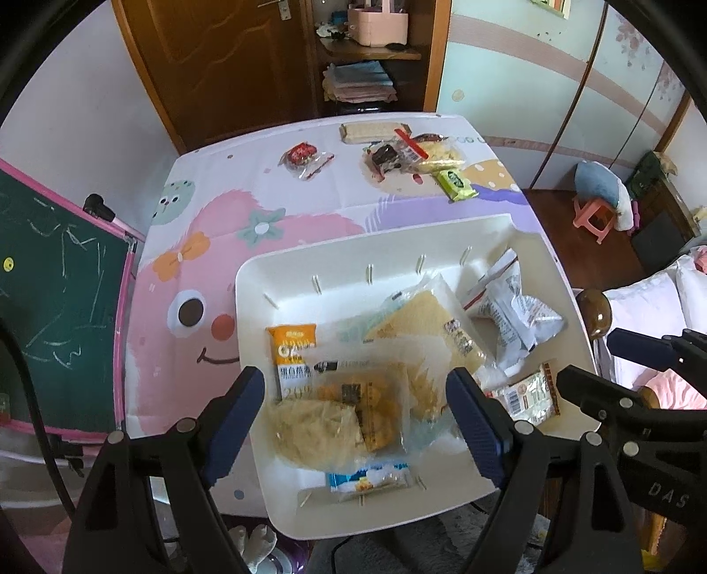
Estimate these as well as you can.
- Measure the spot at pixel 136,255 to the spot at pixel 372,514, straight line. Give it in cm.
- 80 cm.
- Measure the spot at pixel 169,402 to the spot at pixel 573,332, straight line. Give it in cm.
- 46 cm.
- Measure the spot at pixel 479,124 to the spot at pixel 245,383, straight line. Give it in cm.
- 120 cm.
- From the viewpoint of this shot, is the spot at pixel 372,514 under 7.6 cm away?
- No.
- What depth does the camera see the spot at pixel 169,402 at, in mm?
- 265 mm.
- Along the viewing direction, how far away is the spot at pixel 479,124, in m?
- 0.85 m.
